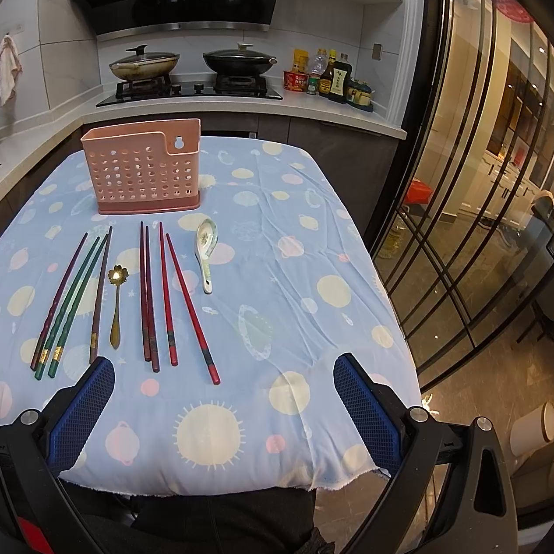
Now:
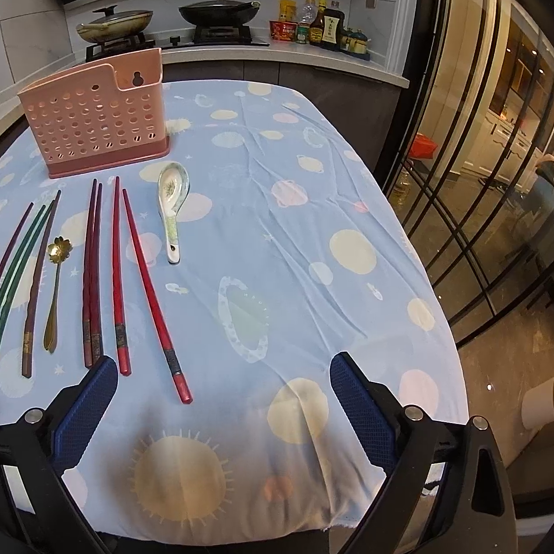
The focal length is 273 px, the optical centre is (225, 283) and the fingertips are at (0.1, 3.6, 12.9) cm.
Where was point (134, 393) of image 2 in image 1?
[179, 377]
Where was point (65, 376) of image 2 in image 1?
[127, 365]
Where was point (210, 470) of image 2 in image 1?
[230, 427]
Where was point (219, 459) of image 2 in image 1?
[237, 420]
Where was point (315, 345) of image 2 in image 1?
[302, 352]
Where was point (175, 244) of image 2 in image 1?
[209, 280]
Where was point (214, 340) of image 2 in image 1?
[235, 345]
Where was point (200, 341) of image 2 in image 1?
[226, 345]
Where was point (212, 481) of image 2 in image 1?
[231, 436]
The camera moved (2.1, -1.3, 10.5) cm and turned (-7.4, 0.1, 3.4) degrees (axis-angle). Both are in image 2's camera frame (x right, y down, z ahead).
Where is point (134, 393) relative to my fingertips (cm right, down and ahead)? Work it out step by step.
Match in image 1: (179, 377)
Lens distortion: too large to triangulate
Depth ~ 17.2 cm
Right of the camera ~ -6.4 cm
Down from the camera ~ 7.7 cm
From the fingertips = (right, down, depth) - fingertips = (-6.4, 7.7, 17.2) - (0.1, 3.6, 12.9) = (-6.5, 4.1, 4.3) cm
Between the fingers? no
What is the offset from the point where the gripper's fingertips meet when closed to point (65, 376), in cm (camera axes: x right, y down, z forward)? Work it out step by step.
Match in image 1: (127, 365)
Lens distortion: too large to triangulate
Depth ~ 17.5 cm
Right of the camera ~ -12.4 cm
Down from the camera ~ 7.2 cm
From the fingertips = (right, down, depth) - fingertips = (-12.4, 7.2, 17.5) - (0.1, 3.6, 12.9) = (-12.5, 3.6, 4.6) cm
Between the fingers? no
